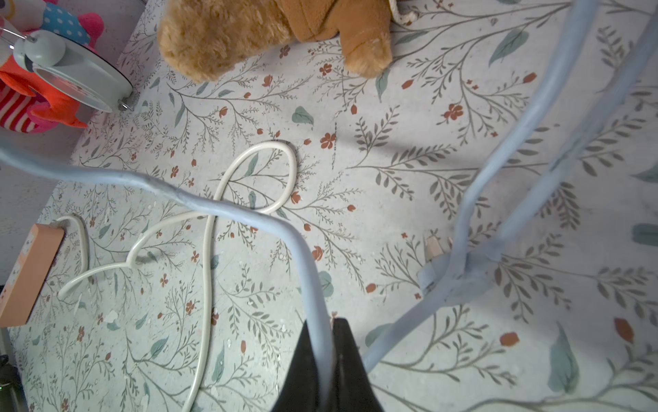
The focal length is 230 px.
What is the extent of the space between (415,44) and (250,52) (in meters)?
0.16

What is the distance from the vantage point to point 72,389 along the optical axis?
303 millimetres

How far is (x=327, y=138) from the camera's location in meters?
0.23

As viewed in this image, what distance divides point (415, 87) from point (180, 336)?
33.1 centimetres

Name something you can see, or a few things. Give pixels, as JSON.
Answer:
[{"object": "cord", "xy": [221, 206]}]

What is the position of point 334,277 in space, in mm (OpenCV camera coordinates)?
(7, 58, 191)

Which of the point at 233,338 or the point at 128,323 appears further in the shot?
the point at 128,323

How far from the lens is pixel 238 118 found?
29.6 centimetres

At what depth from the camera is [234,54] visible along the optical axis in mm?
225

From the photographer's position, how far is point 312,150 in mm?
233

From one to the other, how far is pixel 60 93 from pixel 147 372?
483mm

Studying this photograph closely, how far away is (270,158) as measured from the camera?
255mm

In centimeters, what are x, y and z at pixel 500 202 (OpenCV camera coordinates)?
(11.8, 0.1, 15.5)

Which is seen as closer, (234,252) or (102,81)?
(234,252)

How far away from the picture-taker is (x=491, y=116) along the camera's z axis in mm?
170

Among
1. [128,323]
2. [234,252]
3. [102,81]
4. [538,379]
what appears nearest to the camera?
[538,379]

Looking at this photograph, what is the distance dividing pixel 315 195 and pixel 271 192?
0.177ft

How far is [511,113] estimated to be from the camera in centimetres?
16.5
